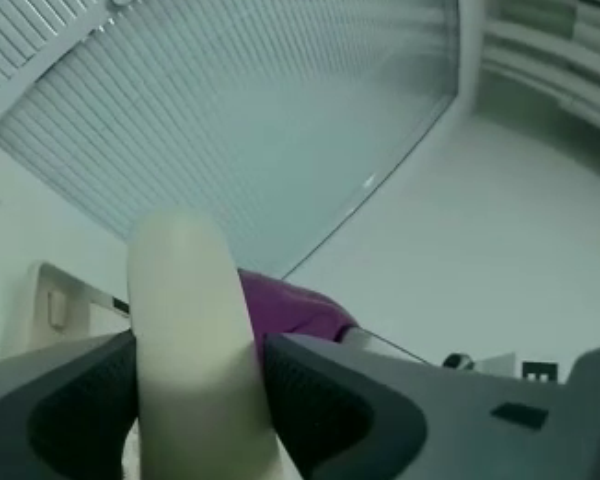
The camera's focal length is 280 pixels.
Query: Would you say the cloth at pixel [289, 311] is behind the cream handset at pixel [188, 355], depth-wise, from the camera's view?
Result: yep
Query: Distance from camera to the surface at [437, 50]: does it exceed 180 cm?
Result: nope
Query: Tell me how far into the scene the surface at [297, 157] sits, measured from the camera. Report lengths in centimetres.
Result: 83.1 cm
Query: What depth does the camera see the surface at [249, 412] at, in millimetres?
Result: 93 mm
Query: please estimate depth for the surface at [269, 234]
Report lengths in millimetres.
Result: 959 mm
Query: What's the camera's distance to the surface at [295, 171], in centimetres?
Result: 86.3 cm
